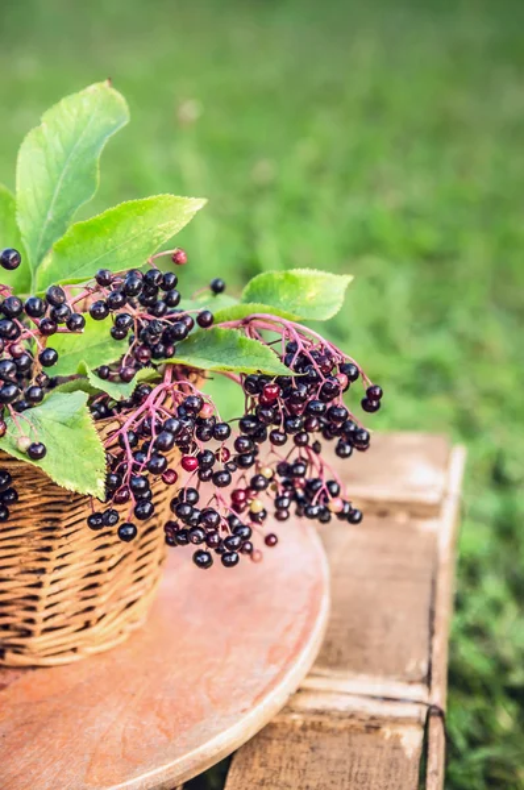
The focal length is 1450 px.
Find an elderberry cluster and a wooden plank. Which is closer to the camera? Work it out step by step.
Elderberry cluster: pixel (145, 316), depth: about 48.2 cm
Wooden plank: pixel (444, 622), depth: about 60.7 cm
Depths: 48.2 < 60.7
Closer: elderberry cluster
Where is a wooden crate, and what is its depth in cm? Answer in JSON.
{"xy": [377, 636], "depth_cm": 59.9}
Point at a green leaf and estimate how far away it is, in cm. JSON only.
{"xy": [63, 163], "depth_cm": 53.2}
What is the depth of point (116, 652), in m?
0.55
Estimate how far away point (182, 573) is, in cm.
59.7
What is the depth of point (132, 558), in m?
0.53
